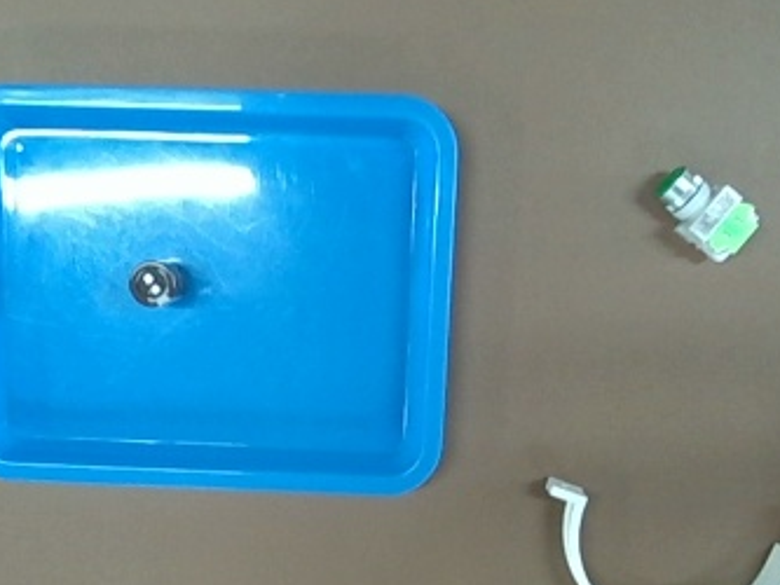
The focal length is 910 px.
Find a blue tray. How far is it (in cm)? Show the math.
Pixel: (202, 277)
Endpoints: (192, 485), (206, 90)
Size in pixels = √((206 - 192)² + (485 - 90)²) = 395 px
Physical size ≈ 26.2 cm
Distance = focal length · physical size / size in pixels = 910 · 26.2 / 395 = 60.4 cm
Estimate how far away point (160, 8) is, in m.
0.597
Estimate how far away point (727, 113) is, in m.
0.599
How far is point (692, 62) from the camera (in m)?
0.595
